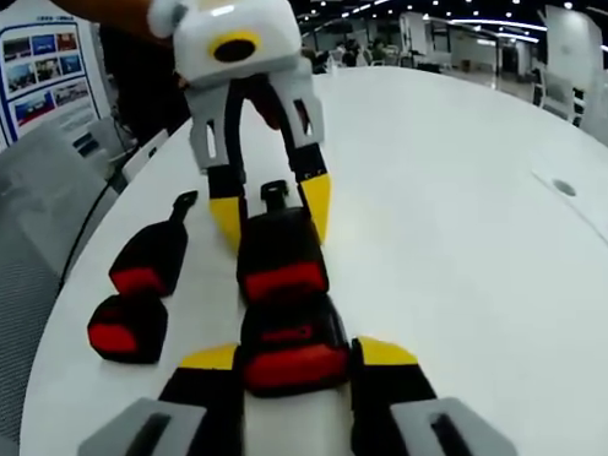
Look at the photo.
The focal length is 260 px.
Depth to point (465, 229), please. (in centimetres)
18.0cm
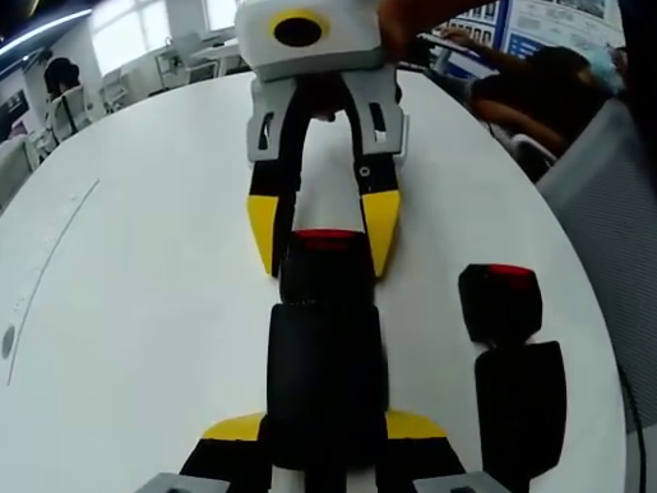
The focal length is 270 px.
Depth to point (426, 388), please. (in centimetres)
11.9cm
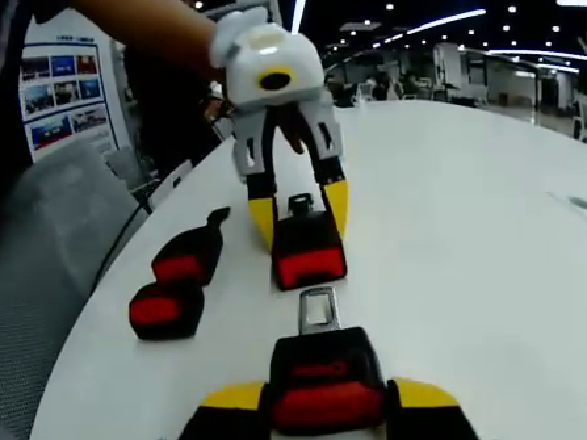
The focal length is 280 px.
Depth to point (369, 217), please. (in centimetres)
26.6cm
